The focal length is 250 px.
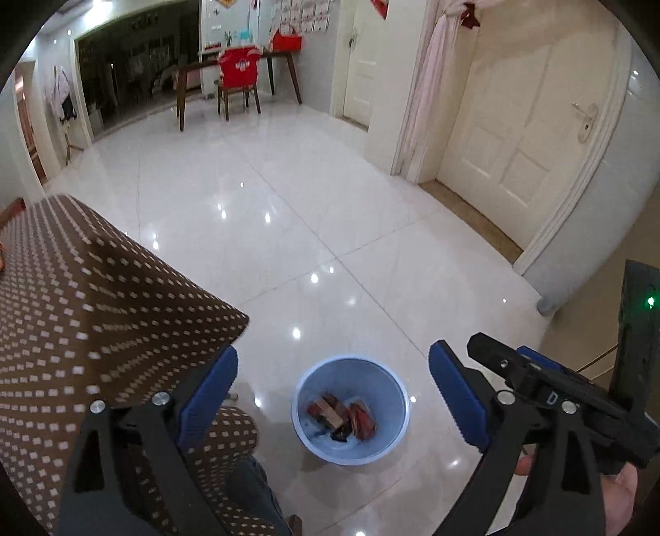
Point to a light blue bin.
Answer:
(307, 429)

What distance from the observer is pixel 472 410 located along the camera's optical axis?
0.070 metres

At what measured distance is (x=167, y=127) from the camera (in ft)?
7.067

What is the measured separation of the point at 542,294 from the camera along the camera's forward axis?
1.075 metres

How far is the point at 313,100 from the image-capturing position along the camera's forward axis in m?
2.449

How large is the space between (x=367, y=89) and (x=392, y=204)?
1483 mm

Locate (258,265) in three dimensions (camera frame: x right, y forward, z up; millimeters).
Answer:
(-304, 1017, 47)

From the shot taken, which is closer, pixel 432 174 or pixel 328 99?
pixel 432 174

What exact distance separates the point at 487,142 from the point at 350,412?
5.177 feet

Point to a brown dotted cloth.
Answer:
(91, 313)

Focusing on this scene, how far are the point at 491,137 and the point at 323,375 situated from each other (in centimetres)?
154.9

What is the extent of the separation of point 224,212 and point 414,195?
1.110 m

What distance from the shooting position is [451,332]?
0.907 meters

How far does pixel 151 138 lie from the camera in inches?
76.93

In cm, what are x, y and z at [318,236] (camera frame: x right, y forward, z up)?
(-6.6, 115.3, 18.4)

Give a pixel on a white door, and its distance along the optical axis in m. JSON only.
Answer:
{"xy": [520, 136], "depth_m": 0.979}

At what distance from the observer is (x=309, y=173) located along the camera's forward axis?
1.508 meters

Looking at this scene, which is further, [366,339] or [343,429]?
[366,339]

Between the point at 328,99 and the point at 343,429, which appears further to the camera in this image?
the point at 328,99

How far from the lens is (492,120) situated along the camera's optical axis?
106.7cm
